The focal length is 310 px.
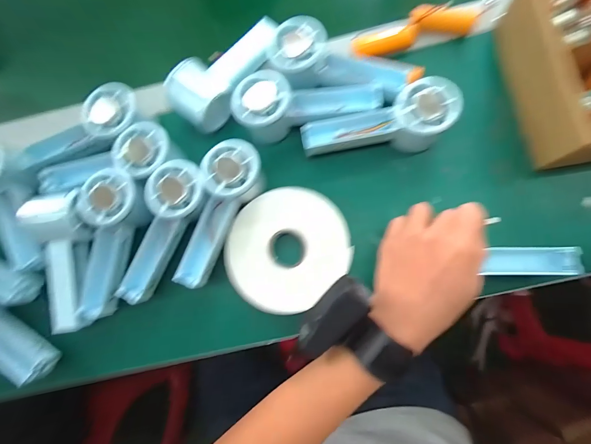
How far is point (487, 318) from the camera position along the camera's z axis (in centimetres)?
99.8

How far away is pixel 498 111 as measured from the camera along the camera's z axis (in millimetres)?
359

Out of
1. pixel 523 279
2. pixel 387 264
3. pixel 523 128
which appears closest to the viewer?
pixel 387 264

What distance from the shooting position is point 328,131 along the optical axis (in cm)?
33.1

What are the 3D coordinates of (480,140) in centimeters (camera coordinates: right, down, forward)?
(21.8, -9.6, 36.3)

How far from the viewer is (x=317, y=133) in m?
0.33

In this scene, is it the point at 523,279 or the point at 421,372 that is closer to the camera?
the point at 523,279

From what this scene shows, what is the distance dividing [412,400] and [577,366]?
677 millimetres

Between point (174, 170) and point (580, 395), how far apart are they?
1050 mm

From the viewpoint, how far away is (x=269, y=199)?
342 millimetres

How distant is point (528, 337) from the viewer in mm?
851

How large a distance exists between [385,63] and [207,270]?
0.986 feet

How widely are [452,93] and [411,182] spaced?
0.342 ft

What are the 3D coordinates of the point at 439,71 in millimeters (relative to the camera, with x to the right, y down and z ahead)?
(177, -185, 379)

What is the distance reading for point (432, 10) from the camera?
0.36m

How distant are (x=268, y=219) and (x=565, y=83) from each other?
309mm

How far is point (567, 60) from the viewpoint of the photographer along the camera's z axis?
0.28m

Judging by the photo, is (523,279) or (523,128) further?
(523,128)

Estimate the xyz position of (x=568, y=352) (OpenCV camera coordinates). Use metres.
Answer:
(0.706, 0.338, 0.798)

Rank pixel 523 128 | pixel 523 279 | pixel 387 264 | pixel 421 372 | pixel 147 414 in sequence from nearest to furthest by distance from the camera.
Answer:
pixel 387 264 → pixel 523 279 → pixel 523 128 → pixel 421 372 → pixel 147 414

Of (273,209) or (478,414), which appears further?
(478,414)

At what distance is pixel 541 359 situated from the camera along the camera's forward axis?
0.82m

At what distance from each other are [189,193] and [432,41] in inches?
13.26
